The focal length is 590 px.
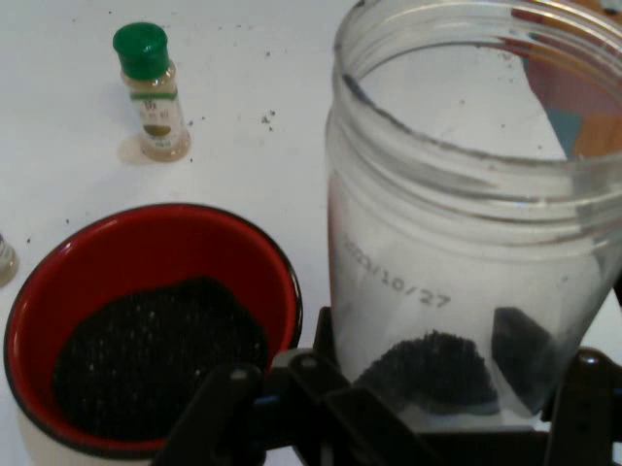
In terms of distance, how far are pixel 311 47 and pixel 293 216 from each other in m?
0.209

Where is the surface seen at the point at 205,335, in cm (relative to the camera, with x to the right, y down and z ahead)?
(-6.1, 5.9, 33.8)

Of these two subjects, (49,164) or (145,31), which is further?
(49,164)

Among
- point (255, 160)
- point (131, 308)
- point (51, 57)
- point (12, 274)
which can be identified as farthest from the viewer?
point (51, 57)

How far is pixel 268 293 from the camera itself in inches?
13.56

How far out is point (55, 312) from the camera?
0.337 meters

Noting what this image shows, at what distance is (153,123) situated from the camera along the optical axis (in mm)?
437

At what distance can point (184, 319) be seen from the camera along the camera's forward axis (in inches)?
13.63

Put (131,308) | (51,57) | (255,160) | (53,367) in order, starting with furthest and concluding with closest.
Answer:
1. (51,57)
2. (255,160)
3. (131,308)
4. (53,367)

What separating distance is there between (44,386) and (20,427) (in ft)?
0.164

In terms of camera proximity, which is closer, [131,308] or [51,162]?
[131,308]

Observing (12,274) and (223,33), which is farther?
(223,33)

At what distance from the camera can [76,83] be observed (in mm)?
531

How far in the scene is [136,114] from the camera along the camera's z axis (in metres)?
0.437

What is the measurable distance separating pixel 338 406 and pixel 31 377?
0.804 ft

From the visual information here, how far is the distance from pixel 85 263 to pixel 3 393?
90 millimetres

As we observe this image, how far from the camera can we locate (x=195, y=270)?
0.380 meters

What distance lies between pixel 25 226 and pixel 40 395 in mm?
172

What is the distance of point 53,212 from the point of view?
0.436 metres

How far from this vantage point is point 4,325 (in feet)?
1.240

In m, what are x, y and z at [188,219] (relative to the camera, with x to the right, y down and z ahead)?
(-0.075, -0.008, 0.359)

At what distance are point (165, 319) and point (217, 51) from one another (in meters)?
0.307

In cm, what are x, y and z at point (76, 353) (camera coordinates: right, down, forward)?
(-12.8, 6.6, 32.3)
